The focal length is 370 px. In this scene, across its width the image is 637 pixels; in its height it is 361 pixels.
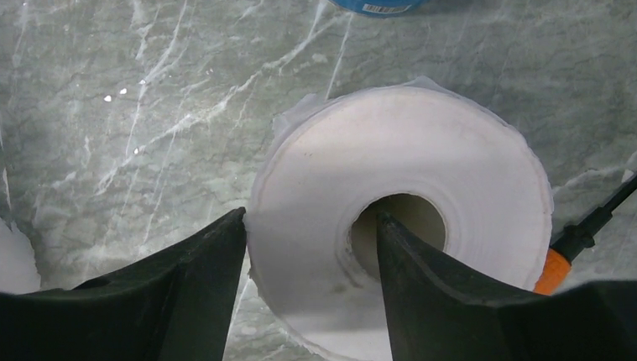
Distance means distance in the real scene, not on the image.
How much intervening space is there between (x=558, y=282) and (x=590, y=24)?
16.0 centimetres

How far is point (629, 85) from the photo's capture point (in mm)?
223

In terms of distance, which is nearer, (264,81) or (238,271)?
(238,271)

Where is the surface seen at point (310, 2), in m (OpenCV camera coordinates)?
(-0.005, -0.106, 0.212)

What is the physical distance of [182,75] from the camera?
8.67 inches

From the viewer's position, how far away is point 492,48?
0.218m

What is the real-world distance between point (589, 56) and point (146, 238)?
0.997 feet

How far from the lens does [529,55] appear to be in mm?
219

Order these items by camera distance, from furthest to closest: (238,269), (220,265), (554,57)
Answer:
(554,57) → (238,269) → (220,265)

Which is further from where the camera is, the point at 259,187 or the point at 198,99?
the point at 198,99

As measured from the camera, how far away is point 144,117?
0.225 meters

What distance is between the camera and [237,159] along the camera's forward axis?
23.0 centimetres

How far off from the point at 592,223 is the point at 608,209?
1.3 centimetres

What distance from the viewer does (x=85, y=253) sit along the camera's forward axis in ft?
0.793

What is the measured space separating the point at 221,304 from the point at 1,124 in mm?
212

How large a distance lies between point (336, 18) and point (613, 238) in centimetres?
23.4

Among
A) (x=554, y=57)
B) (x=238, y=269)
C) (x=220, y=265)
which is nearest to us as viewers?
(x=220, y=265)

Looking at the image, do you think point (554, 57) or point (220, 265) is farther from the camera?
point (554, 57)

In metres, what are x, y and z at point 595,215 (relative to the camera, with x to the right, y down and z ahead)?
(0.177, 0.022, 0.229)

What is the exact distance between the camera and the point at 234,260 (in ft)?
0.431

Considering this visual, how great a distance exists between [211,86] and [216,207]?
7.6 cm

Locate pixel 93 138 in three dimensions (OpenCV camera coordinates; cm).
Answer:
(-14.1, -2.7, 22.7)

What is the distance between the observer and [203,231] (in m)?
0.117
